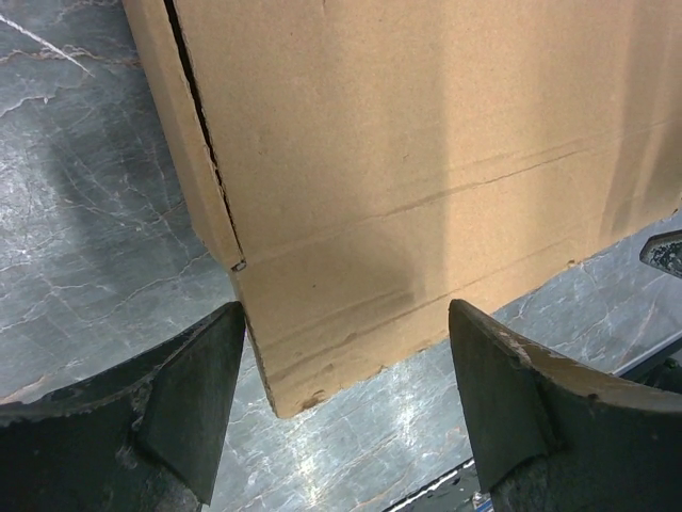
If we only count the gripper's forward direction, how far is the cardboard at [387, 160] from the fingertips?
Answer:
0.7 in
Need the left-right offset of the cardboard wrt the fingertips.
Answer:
right by 0.6 in
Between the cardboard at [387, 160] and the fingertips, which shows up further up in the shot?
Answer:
the cardboard at [387, 160]
